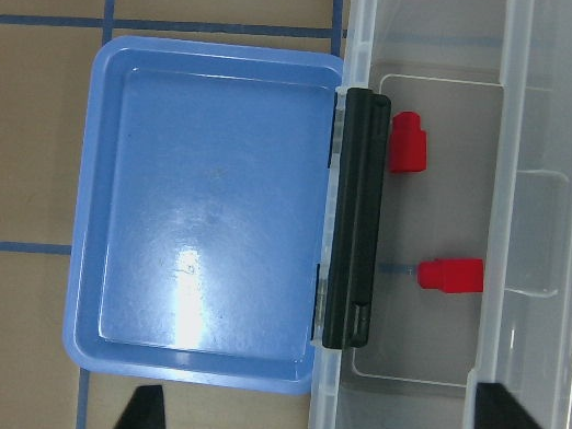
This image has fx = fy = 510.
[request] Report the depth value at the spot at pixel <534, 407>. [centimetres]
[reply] 50.9 centimetres.
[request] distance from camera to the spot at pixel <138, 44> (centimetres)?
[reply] 50.0 centimetres.
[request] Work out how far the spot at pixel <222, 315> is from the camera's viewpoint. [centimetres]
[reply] 51.9 centimetres.
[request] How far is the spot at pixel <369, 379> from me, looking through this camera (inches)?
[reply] 20.2 inches.
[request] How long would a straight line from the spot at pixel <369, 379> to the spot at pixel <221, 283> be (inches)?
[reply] 7.0 inches.
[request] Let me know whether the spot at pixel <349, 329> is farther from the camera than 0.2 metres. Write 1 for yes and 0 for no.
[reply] 1
